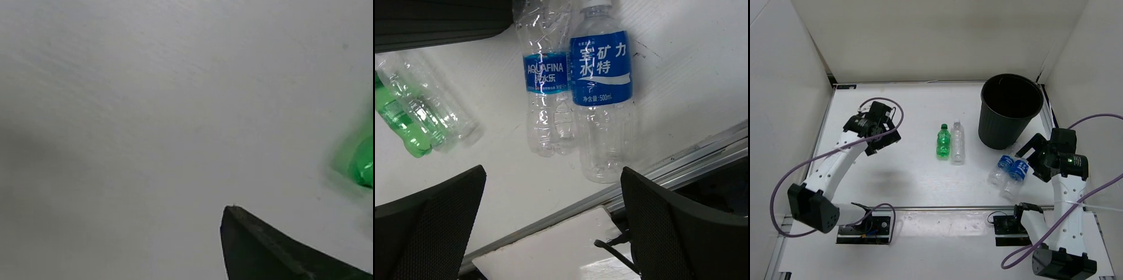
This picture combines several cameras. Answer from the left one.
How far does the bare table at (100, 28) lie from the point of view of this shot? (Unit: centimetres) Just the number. 28
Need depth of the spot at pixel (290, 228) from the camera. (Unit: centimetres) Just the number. 38
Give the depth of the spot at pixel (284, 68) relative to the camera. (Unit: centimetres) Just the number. 33
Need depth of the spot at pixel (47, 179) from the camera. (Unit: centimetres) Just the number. 31
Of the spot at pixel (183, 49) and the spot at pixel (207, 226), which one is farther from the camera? spot at pixel (207, 226)
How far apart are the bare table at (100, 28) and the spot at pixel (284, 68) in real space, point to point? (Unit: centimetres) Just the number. 13
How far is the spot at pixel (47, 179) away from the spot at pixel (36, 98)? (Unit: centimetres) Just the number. 6
